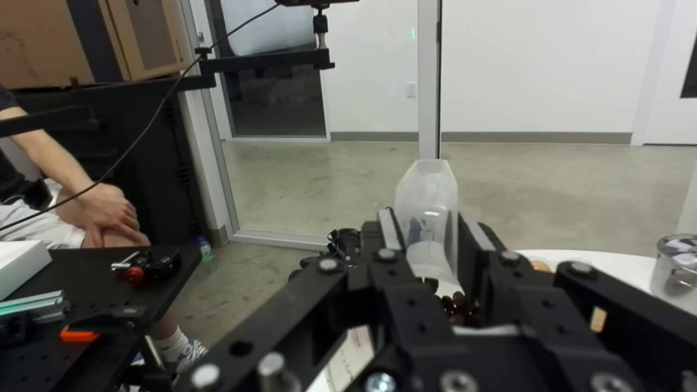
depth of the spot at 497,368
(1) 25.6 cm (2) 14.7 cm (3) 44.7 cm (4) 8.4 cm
(4) 8.4 cm
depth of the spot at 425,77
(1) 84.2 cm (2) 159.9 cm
(2) 159.9 cm
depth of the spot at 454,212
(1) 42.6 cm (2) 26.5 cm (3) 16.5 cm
(3) 16.5 cm
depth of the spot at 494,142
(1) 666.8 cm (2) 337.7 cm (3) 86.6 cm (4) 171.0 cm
(2) 337.7 cm
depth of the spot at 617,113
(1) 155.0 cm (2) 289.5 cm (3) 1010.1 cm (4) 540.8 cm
(2) 289.5 cm
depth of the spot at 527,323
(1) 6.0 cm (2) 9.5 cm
(2) 9.5 cm
